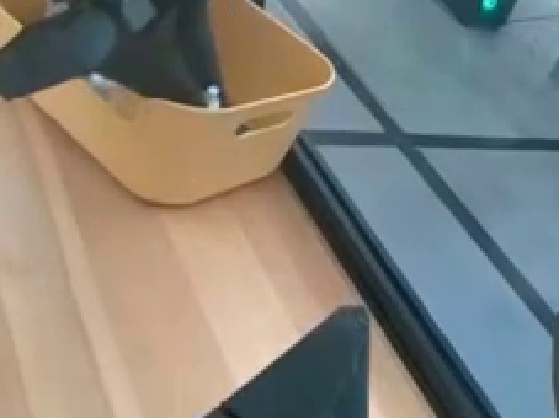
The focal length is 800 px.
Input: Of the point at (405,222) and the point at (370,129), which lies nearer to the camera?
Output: The point at (405,222)
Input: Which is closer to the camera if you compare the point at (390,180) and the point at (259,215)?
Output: The point at (259,215)
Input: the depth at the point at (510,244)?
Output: 220cm
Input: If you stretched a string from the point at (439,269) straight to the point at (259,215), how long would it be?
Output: 156cm
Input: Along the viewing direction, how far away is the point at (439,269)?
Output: 199cm
